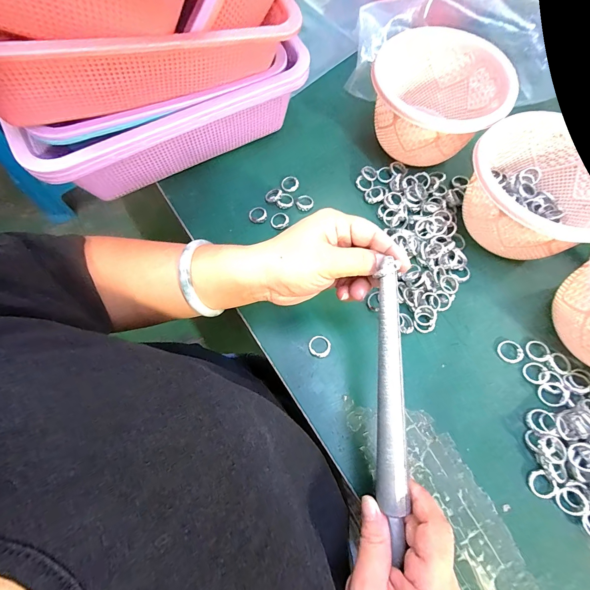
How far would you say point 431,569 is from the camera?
186 millimetres

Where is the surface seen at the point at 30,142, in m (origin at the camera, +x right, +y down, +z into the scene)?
(-0.237, -0.137, 0.271)

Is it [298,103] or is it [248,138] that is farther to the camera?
[298,103]

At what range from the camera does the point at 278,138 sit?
395mm

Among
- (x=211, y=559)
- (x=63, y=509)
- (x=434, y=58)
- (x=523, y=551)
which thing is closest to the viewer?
(x=63, y=509)

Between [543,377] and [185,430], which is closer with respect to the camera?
[185,430]

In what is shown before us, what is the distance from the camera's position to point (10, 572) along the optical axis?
0.102 metres

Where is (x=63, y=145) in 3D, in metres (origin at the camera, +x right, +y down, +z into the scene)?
(-0.214, -0.138, 0.280)

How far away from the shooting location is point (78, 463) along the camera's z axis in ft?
0.416

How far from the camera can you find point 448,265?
0.325 meters

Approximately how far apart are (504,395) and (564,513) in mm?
99

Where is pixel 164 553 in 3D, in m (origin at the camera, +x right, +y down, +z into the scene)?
(-0.056, 0.111, 0.130)

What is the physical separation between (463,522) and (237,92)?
0.440 meters

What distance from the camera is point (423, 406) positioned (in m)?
0.288

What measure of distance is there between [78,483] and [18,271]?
146 millimetres

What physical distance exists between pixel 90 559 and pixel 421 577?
0.187 metres

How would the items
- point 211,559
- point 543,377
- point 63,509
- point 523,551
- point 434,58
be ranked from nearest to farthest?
point 63,509 < point 211,559 < point 523,551 < point 543,377 < point 434,58

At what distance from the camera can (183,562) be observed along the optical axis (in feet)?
0.435

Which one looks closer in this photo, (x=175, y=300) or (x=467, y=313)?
(x=175, y=300)

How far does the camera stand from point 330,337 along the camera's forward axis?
0.309 metres

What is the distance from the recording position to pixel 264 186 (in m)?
0.368

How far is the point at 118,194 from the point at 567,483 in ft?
1.726

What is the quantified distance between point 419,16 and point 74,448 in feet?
1.722
